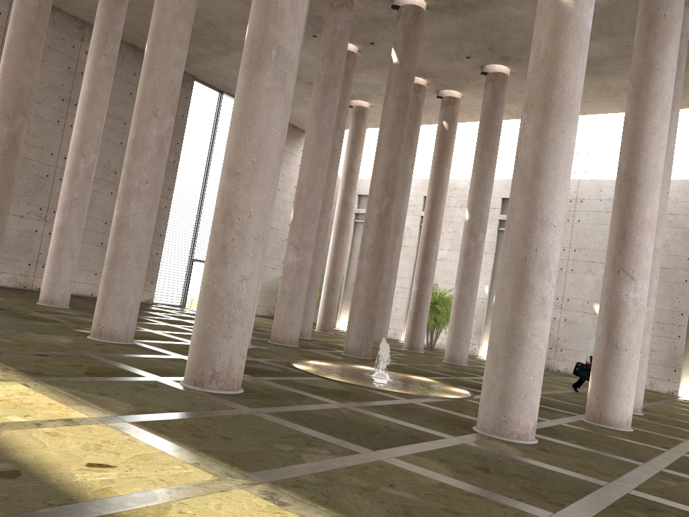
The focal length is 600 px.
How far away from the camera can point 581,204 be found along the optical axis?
25.3m

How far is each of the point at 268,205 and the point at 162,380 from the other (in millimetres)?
2831

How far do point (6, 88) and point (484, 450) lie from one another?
13.3m

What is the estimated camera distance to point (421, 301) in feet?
76.7

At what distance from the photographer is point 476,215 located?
67.6 feet

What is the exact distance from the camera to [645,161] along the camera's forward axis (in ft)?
36.5

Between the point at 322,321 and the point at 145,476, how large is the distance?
72.1ft

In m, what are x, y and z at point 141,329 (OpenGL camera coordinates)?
(-4.98, -1.74, -14.64)

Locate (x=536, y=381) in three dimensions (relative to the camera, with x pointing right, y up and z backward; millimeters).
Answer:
(2608, -1667, -8101)

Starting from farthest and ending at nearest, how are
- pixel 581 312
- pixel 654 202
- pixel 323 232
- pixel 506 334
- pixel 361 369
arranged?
pixel 581 312 → pixel 323 232 → pixel 361 369 → pixel 654 202 → pixel 506 334

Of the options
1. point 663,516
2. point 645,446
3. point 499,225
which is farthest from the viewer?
point 499,225

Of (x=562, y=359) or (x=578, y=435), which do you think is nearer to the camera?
(x=578, y=435)

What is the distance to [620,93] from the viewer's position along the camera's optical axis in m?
21.6

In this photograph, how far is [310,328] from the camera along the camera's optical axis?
67.9 feet

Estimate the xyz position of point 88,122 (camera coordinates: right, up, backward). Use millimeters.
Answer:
(-7441, 3960, -17341)

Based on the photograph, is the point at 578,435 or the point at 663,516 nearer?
the point at 663,516

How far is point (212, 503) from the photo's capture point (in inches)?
157

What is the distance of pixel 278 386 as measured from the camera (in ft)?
30.6

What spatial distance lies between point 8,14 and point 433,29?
14.8m

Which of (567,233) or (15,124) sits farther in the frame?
(567,233)

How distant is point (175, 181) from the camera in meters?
27.3

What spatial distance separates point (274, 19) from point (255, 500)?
6.54m

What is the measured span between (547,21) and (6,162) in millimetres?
12102
